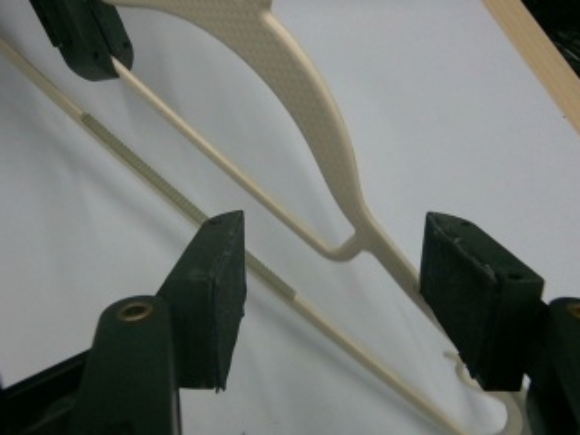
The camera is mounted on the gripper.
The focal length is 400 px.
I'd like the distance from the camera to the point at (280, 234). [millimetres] Close to 247 mm.
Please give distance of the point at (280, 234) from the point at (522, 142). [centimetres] Around 24.2 cm, point to point.
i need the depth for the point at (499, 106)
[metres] The camera is 0.352 m from the point at (499, 106).
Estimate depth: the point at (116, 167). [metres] Estimated at 0.240 m.
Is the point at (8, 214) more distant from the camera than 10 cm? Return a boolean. True
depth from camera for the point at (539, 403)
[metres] It's about 0.066 m away.
